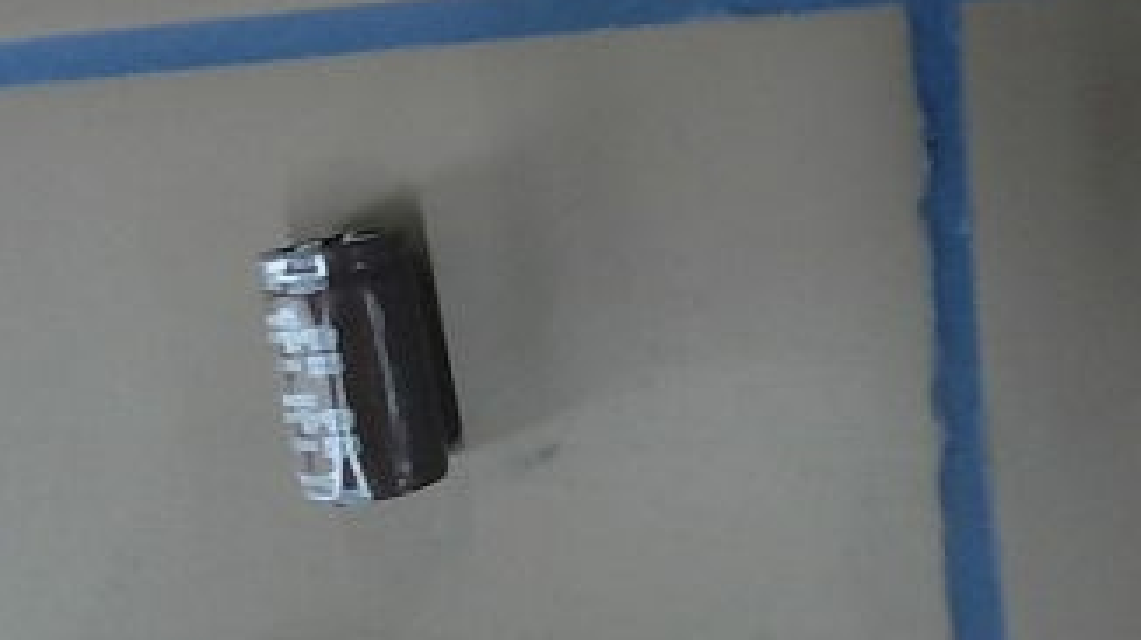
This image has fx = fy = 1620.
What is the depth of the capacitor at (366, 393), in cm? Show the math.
Real span ~ 5.0 cm
Opposite edges: (337, 235), (385, 497)
Span in pixels = sqrt((385 - 337)**2 + (497 - 235)**2) = 266 px
Depth = focal length * real span / span in pixels = 1620 * 5.0 / 266 = 30.5 cm
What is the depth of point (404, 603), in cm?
34.2
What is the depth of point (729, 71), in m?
0.31
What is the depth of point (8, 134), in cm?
34.3
